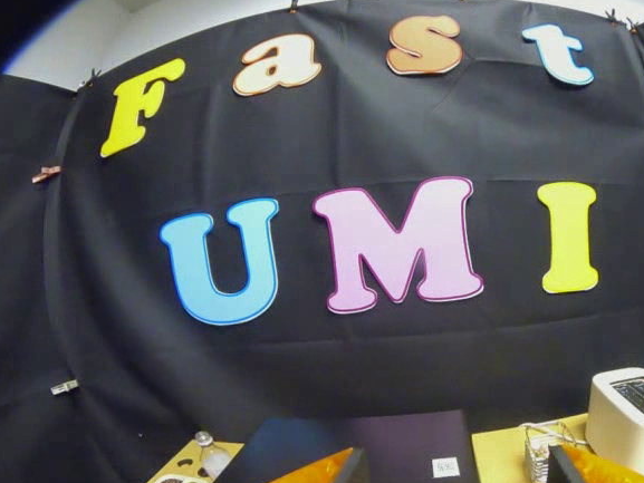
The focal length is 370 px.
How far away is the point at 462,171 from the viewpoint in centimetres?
80.2

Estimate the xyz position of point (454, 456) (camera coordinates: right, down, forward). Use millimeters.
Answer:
(131, 274, 319)

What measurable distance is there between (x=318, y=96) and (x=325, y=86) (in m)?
0.038

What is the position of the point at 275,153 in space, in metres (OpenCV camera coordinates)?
(-0.128, -0.248, 0.886)

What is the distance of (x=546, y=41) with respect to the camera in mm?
808

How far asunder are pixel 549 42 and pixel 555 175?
0.537 m

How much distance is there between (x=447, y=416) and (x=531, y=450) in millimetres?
189

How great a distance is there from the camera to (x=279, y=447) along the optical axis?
1.395ft

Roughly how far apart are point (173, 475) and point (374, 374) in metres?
0.572

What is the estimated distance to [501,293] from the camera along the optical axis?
0.749 m

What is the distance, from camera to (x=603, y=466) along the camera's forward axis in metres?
0.074

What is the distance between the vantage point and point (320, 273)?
2.765 ft

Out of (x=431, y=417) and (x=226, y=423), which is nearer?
(x=431, y=417)

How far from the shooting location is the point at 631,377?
0.400m

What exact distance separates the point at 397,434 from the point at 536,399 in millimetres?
541

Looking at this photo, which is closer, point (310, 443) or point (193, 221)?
point (310, 443)

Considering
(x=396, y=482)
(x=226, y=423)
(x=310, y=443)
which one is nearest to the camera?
(x=396, y=482)

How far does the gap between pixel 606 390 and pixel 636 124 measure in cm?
89.8

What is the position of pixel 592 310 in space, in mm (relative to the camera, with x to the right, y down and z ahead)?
(655, 179, 703)

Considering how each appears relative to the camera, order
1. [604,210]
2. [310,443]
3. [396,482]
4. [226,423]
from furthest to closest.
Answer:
[226,423]
[604,210]
[310,443]
[396,482]

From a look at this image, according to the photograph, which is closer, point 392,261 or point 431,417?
point 431,417

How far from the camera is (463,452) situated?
0.323 meters

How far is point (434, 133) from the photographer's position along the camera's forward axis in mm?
828
